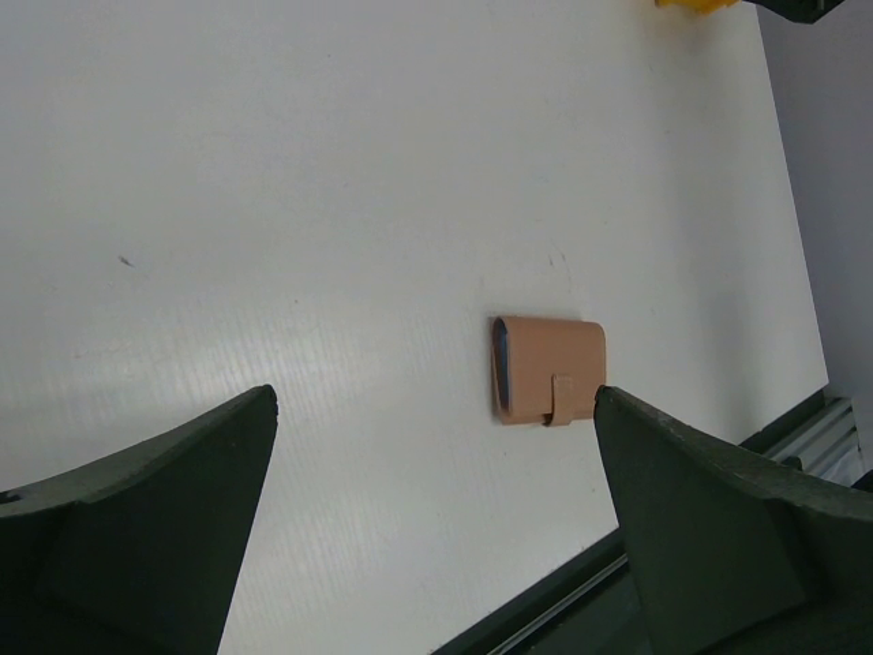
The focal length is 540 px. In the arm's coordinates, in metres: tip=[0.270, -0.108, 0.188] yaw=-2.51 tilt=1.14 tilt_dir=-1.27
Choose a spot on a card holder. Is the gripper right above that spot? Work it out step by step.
Card holder: at (547, 360)
Where the gripper would land: (250, 405)
Error right in the image: about 0.207 m
Error up in the image: about 0.034 m
Image right, in the arm's axes = (cos(yaw), sin(yaw)) = (cos(-2.51), sin(-2.51)) = (-0.807, -0.590)
Image up, in the arm's axes = (-sin(yaw), cos(yaw)) = (0.590, -0.807)
Move = error right * image right + error up * image up = 0.207 * (-0.807, -0.590) + 0.034 * (0.590, -0.807) = (-0.147, -0.150) m
New position = tip + move = (0.270, -0.108) + (-0.147, -0.150) = (0.123, -0.258) m
Length of the move = sqrt((-0.147)^2 + (-0.150)^2) = 0.210 m
Lined up (within 0.02 m)? 0.210 >= 0.02, so no
